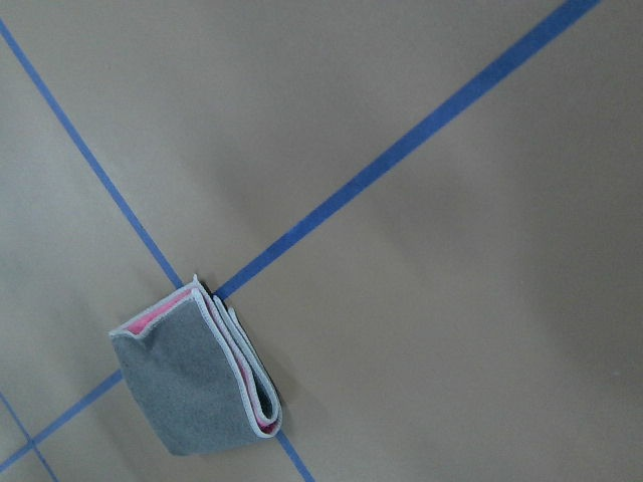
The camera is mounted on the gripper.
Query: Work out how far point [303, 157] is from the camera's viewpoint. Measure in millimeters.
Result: About 308 mm
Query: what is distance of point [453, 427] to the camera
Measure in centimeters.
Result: About 30.7 cm
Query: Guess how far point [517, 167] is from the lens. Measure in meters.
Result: About 0.249 m
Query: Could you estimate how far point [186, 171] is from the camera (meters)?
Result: About 0.358 m
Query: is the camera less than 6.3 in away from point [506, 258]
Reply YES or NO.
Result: NO
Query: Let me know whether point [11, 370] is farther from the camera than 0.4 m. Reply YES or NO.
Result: YES
